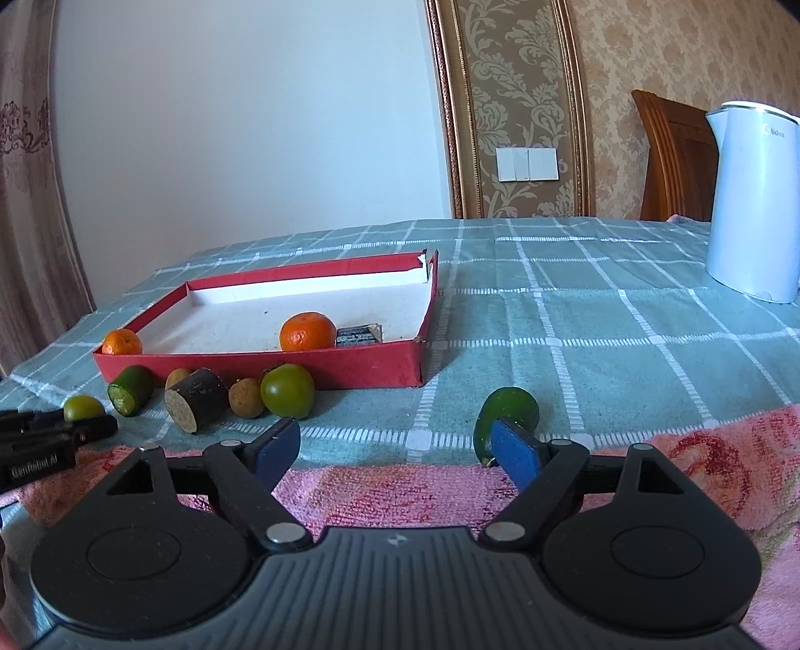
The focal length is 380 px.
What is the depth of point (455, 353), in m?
0.269
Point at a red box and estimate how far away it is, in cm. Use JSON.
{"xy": [209, 323], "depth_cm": 37.6}
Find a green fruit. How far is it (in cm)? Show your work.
Location: (287, 387)
Endpoints: (260, 387), (314, 393)
Span in the image = √((314 - 260)² + (393 - 387)²) = 54 px
Actual span ≈ 3.3 cm
Distance from the camera = focal length · actual span / span in the image = 380 · 3.3 / 54 = 23.2 cm
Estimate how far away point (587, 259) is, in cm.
42.5
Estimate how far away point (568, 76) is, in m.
0.744
